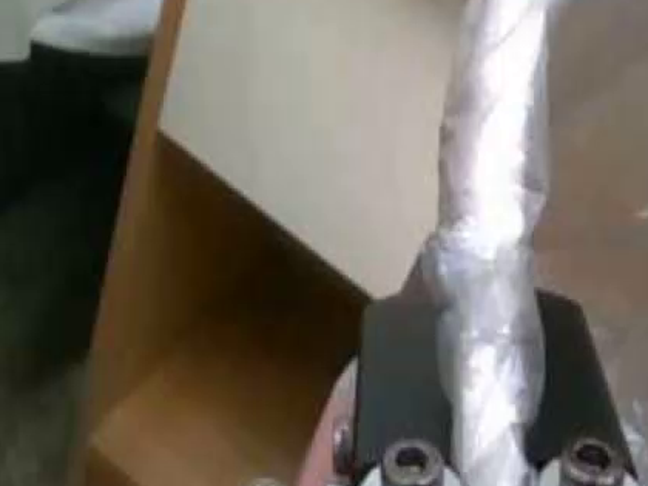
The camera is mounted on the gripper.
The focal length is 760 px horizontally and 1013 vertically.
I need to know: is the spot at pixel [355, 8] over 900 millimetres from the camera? No
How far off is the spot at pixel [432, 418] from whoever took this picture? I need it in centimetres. 11.1 centimetres, roughly.
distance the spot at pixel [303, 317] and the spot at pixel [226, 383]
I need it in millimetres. Roughly 118 millimetres.
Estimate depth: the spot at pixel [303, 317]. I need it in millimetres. Around 745 millimetres.
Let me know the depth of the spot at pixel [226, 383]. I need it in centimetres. I'd estimate 65.2 centimetres.
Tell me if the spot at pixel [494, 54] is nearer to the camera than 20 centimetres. Yes
